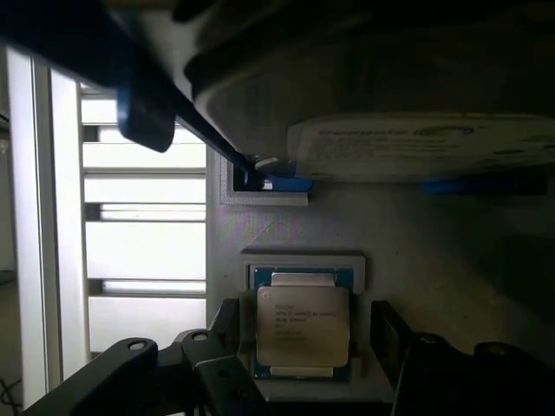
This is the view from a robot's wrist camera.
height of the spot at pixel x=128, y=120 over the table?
About 13.3 centimeters
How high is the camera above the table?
About 16.7 centimeters
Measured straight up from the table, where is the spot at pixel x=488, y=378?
About 7.9 centimeters
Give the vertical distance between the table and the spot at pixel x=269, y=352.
About 1.8 centimeters
